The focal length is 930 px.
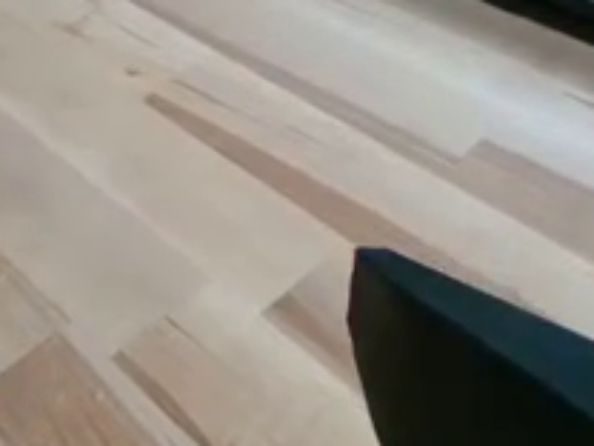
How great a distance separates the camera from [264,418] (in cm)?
29.3

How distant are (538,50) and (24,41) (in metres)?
0.224

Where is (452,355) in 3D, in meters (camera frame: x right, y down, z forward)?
(0.013, 0.012, 0.090)

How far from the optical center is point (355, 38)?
0.411 m

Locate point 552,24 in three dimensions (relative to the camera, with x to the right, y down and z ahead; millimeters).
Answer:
(103, -83, 411)

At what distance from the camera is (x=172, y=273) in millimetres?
329

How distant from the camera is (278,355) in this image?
0.308 m

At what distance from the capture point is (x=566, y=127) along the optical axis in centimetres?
37.2

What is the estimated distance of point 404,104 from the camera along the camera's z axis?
1.258 feet

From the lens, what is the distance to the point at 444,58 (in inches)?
15.70

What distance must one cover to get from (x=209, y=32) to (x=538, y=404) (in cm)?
35.8

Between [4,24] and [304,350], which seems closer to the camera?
[304,350]

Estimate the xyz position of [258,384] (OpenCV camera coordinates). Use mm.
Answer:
(-13, 50, 301)

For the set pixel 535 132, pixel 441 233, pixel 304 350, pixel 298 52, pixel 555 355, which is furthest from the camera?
pixel 298 52

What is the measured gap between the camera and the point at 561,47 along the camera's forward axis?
1.316 feet

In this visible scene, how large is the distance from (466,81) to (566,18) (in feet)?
0.184

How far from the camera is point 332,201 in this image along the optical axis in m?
0.350

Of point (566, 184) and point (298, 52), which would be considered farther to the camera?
point (298, 52)

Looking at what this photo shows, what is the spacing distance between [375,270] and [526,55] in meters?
0.314

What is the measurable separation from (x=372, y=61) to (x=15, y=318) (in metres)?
0.184

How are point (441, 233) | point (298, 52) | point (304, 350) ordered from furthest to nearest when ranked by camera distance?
point (298, 52)
point (441, 233)
point (304, 350)

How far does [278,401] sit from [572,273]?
105 mm
